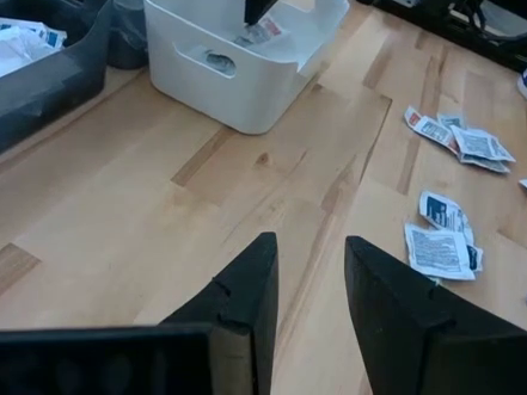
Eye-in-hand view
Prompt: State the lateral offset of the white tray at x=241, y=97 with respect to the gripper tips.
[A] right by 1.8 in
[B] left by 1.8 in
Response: [B]

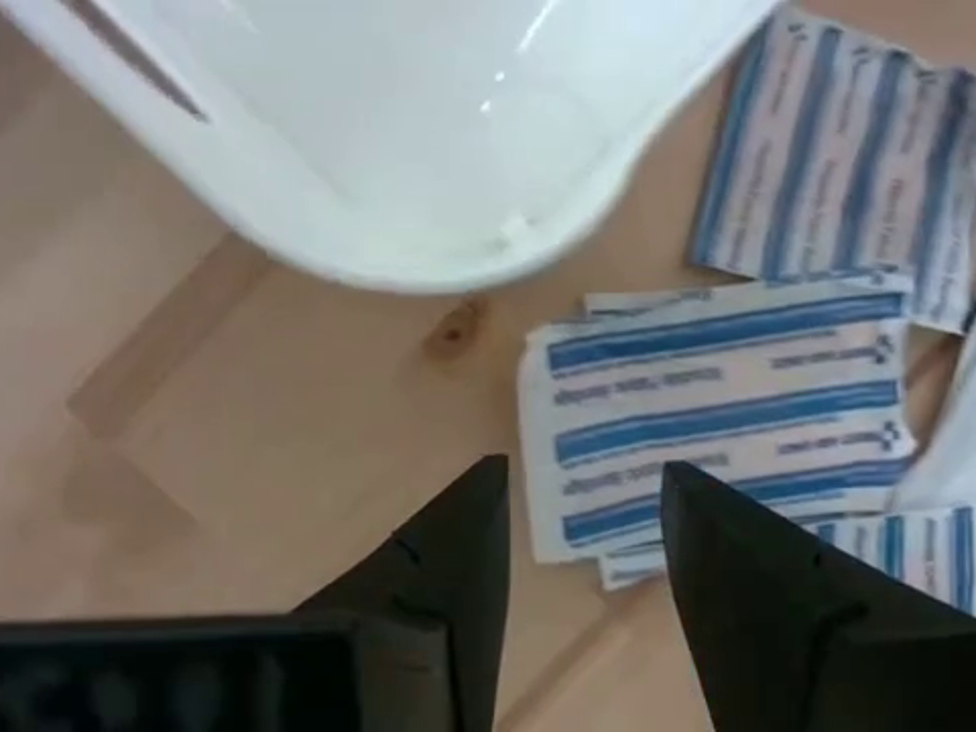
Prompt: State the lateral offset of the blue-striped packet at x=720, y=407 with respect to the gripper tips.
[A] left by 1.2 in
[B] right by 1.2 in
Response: [B]

